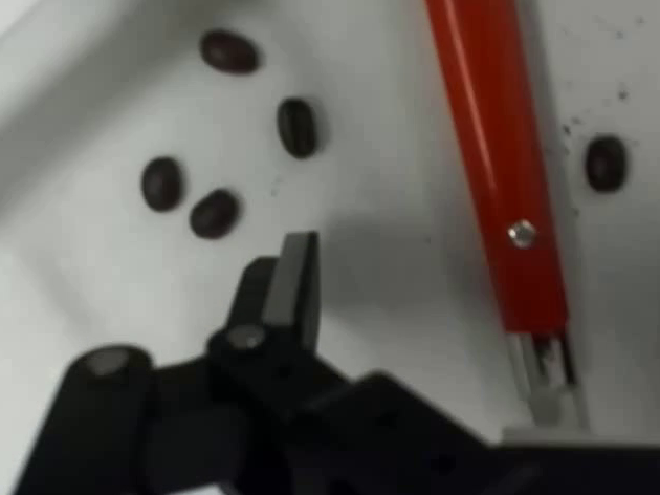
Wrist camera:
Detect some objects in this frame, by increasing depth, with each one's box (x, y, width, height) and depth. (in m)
- dark brown bean: [277, 98, 40, 61]; 0.157 m
- dark brown bean: [585, 135, 43, 57]; 0.157 m
- dark brown bean: [200, 28, 60, 46]; 0.157 m
- dark brown bean: [140, 156, 44, 56]; 0.161 m
- dark brown bean: [190, 189, 50, 50]; 0.161 m

